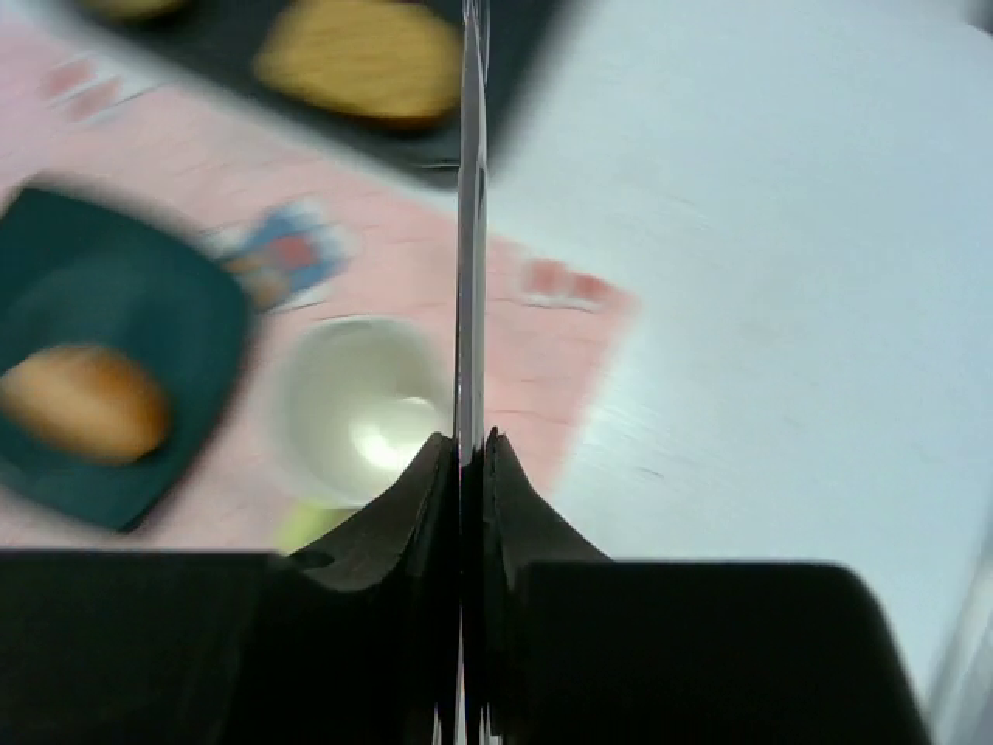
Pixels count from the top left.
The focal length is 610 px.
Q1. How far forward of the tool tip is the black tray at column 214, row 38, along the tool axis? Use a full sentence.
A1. The forward distance from the fingertips along the gripper's axis to the black tray at column 214, row 38 is 13.8 inches.

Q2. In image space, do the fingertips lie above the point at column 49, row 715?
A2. Yes.

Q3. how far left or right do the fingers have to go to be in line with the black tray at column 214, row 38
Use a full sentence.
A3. The side offset from the fingertips to the black tray at column 214, row 38 works out to 7.3 inches left.

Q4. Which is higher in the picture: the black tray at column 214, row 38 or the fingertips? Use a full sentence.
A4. In the picture, the black tray at column 214, row 38 appears higher than the fingertips.

